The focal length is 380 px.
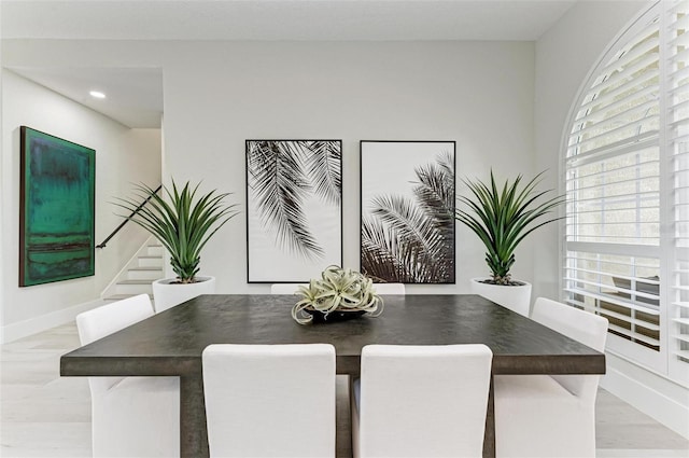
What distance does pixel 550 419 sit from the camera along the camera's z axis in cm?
140

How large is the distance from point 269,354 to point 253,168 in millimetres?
2710

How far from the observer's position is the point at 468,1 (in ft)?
9.75

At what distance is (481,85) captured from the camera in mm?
3609

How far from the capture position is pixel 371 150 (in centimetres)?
356

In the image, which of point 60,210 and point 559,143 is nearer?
point 559,143

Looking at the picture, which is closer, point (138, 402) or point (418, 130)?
point (138, 402)

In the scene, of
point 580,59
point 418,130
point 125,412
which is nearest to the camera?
point 125,412

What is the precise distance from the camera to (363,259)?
11.7 feet

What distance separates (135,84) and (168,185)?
1.20 m

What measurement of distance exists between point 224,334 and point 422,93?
2.96 meters

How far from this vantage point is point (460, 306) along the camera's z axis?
198 cm

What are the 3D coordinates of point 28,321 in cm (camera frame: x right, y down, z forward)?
(-318, 93, 386)

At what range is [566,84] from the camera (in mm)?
3100

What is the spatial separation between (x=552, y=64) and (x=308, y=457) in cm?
357

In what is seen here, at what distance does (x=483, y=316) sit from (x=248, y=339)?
105cm

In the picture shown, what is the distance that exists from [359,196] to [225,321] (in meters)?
2.15

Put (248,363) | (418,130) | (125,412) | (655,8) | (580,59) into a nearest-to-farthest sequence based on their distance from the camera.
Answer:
(248,363), (125,412), (655,8), (580,59), (418,130)

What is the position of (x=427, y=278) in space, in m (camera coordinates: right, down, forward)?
(0.78, 0.46, 3.58)

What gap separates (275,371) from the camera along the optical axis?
1.08 metres

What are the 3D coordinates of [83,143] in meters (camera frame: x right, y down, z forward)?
(-3.20, -1.04, 4.70)

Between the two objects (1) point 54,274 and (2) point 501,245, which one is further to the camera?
(1) point 54,274

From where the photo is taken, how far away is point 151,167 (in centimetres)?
641
